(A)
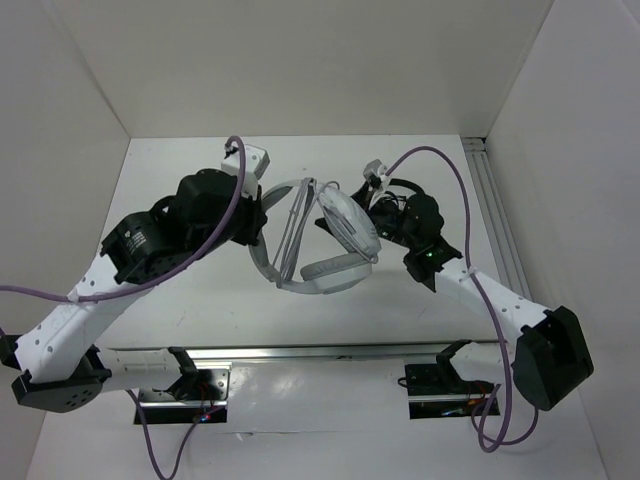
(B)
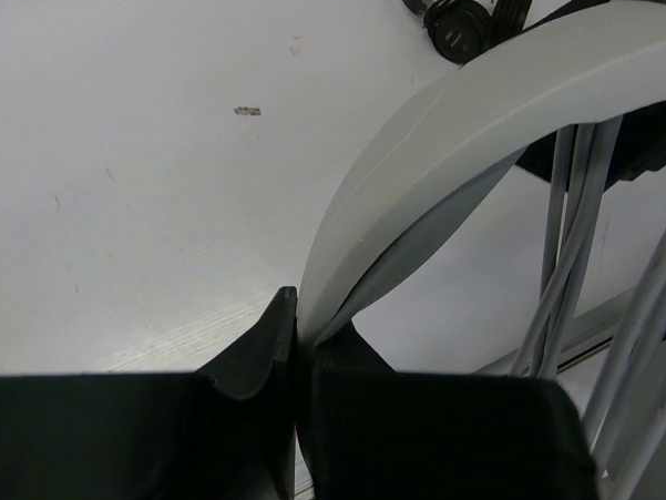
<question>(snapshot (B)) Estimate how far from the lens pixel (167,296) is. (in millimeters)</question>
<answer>In camera coordinates, pixel (167,296) has a depth of 474 mm.</answer>
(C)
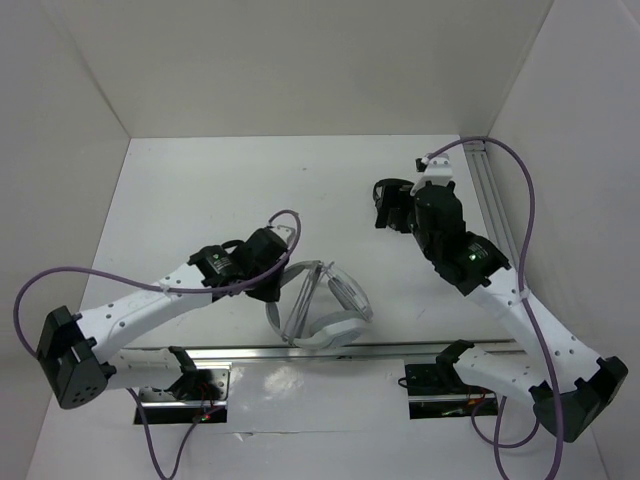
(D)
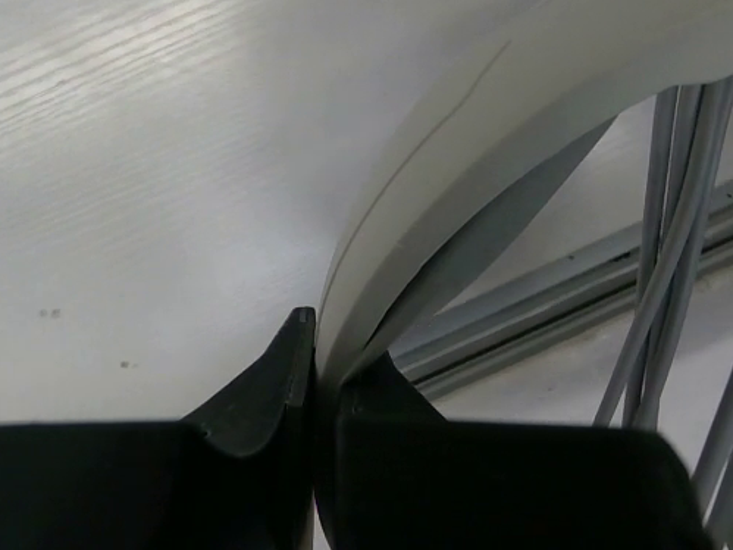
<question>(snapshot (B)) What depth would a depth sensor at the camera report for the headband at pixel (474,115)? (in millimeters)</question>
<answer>Looking through the camera, the headband at pixel (474,115) is about 76 mm away.</answer>
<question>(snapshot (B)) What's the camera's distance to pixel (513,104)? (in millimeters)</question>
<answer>The camera depth at pixel (513,104) is 71 mm.</answer>
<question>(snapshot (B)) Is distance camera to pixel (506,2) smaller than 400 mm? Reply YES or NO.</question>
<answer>NO.</answer>
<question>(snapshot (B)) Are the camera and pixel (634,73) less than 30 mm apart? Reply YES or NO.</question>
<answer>NO.</answer>
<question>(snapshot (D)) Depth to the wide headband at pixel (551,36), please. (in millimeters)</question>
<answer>The distance from the camera to the wide headband at pixel (551,36) is 80 mm.</answer>
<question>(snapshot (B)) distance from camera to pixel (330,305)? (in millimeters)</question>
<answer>The camera sees pixel (330,305) at a depth of 96 mm.</answer>
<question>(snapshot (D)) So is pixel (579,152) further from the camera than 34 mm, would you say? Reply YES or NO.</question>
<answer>YES.</answer>
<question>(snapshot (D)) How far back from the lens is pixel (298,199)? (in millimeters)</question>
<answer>Pixel (298,199) lies at roughly 252 mm from the camera.</answer>
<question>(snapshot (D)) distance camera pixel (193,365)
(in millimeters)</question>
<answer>Pixel (193,365) lies at roughly 276 mm from the camera.</answer>
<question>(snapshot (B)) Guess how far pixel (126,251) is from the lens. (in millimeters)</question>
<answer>The camera sees pixel (126,251) at a depth of 479 mm.</answer>
